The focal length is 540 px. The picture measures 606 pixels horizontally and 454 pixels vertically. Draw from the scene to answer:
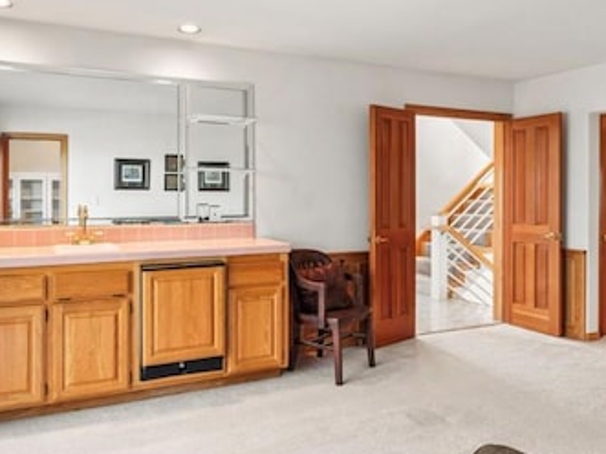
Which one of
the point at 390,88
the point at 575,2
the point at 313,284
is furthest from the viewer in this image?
the point at 390,88

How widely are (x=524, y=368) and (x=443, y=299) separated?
8.79 ft

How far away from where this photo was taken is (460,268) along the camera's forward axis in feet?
22.9

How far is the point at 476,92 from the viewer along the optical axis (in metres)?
5.27

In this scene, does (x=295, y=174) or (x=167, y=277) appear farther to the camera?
(x=295, y=174)

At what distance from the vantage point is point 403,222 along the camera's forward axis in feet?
15.5

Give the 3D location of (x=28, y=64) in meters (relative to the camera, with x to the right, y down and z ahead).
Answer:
(-1.80, -1.06, 3.39)

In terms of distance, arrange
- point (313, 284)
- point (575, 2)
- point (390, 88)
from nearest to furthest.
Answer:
point (575, 2)
point (313, 284)
point (390, 88)

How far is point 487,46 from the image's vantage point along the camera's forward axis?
4.11m

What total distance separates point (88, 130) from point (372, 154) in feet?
7.11

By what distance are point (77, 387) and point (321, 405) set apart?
4.67ft

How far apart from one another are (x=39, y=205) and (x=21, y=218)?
0.14 m

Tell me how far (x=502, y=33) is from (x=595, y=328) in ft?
9.30

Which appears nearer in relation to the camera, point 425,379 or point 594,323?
point 425,379

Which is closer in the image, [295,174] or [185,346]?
[185,346]

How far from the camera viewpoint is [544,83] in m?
5.23

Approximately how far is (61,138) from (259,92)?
1507mm

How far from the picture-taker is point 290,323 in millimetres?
3896

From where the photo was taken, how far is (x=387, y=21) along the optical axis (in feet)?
11.4

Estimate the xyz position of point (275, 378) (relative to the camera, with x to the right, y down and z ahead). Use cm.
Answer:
(-20, 104, 381)

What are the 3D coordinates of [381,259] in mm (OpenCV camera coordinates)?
(646, 257, 4568)

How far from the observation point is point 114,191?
3.71m

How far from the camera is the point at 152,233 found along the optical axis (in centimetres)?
382
